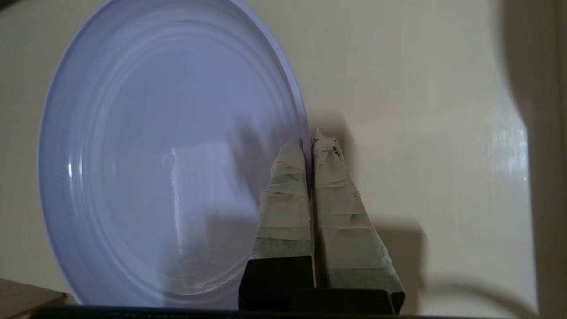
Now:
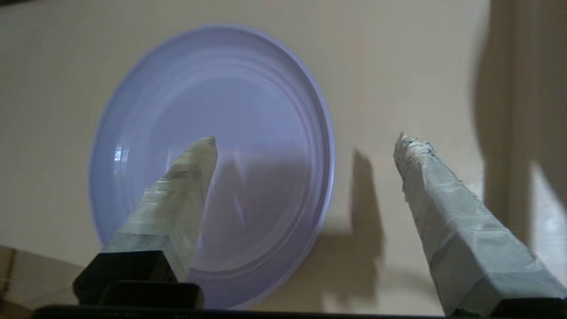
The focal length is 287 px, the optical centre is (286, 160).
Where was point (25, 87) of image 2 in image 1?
out of view
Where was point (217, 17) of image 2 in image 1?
out of view
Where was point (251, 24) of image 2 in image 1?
out of view
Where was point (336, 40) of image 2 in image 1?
out of view
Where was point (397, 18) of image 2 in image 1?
out of view
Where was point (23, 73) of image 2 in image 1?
out of view
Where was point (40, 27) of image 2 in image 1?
out of view
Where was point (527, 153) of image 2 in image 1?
out of view
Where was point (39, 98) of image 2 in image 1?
out of view
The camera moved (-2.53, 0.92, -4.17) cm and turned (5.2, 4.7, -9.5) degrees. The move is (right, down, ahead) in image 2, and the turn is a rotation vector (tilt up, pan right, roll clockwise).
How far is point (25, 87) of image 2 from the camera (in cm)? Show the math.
Same point in image 1: out of view, so can't triangulate
Estimated depth ~ 30.7 cm
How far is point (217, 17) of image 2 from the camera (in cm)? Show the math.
Same point in image 1: out of view, so can't triangulate
Estimated depth ~ 23.5 cm
